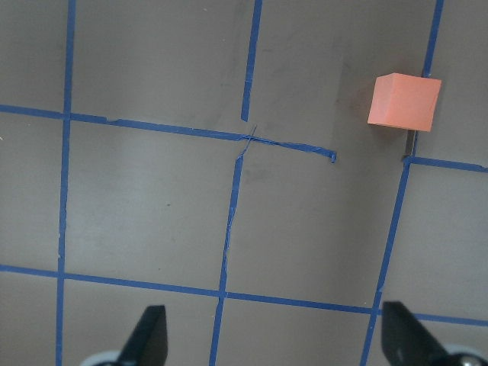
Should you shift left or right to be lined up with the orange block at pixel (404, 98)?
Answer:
The orange block at pixel (404, 98)? right.
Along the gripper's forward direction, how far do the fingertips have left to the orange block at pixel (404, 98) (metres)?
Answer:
About 0.284 m along the axis.
